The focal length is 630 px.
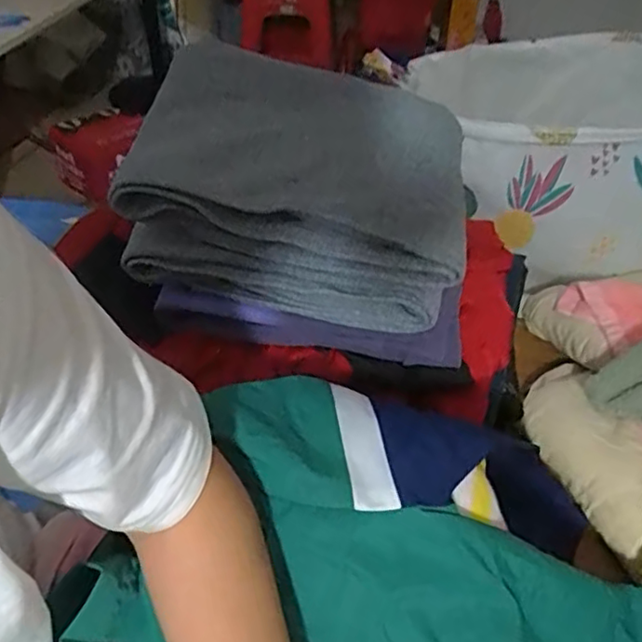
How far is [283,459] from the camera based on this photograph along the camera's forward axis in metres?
0.412

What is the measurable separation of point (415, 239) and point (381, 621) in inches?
11.26

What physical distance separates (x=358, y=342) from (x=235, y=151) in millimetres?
208

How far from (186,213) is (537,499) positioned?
464 millimetres

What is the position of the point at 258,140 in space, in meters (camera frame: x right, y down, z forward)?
(-0.058, -0.168, 0.584)

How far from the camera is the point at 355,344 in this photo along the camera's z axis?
59.8 centimetres

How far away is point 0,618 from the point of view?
268 mm

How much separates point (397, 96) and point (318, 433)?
13.96 inches

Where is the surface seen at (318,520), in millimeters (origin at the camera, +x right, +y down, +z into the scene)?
(-1, 125, 393)

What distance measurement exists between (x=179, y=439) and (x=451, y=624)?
197 millimetres

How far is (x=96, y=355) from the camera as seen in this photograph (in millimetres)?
298

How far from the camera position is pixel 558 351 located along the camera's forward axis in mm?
814

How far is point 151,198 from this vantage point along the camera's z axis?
0.521 meters

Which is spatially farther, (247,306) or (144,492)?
(247,306)

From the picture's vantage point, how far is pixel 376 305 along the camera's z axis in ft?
1.821

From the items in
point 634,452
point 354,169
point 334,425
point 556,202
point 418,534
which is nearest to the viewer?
point 418,534

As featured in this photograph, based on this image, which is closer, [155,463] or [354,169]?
[155,463]

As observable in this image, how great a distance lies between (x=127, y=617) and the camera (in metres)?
0.364

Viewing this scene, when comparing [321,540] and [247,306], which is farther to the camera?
[247,306]

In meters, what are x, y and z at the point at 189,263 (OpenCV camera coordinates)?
(-0.121, -0.053, 0.576)

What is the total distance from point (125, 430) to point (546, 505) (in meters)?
0.509

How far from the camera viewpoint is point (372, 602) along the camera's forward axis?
37.5 centimetres

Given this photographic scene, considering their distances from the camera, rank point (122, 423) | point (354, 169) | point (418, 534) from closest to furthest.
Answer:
point (122, 423) < point (418, 534) < point (354, 169)
